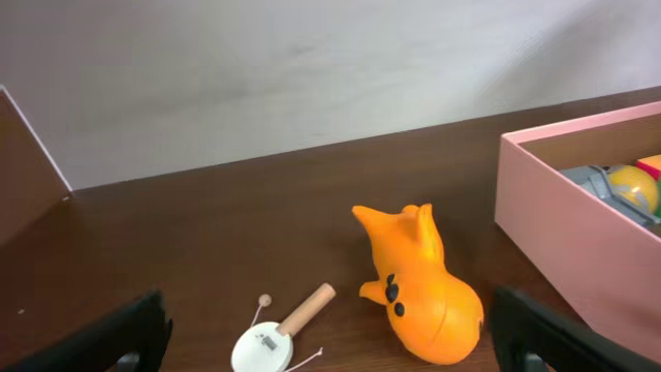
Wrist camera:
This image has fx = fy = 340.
which farther the orange toy @ <423, 289> vs point <54, 301> = point <54, 301>
depth at point <125, 32> (millimeters) = 532
estimated depth of point <105, 291> (millimeters) = 379
